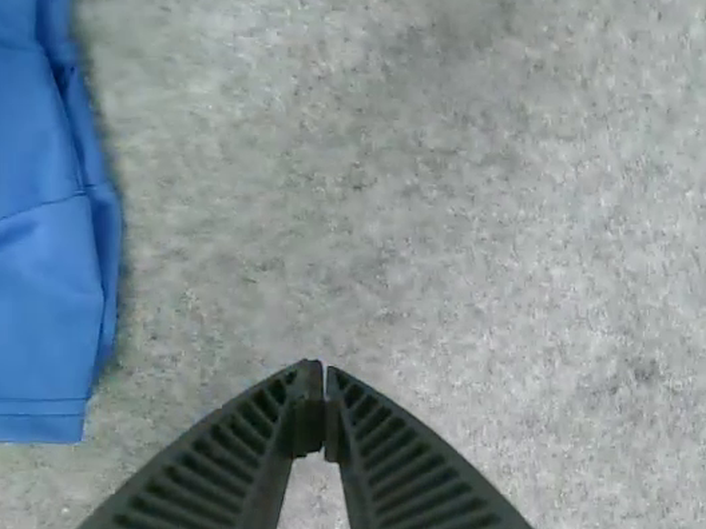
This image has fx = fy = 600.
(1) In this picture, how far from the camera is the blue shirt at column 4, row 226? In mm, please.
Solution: 240
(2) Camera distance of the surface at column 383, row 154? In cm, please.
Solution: 27.5
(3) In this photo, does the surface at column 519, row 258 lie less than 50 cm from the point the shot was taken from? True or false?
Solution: True.
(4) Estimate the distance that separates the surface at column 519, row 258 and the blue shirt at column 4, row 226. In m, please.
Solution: 0.222
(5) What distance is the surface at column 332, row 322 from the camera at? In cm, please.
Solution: 27.9
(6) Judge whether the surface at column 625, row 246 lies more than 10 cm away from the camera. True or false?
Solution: True.
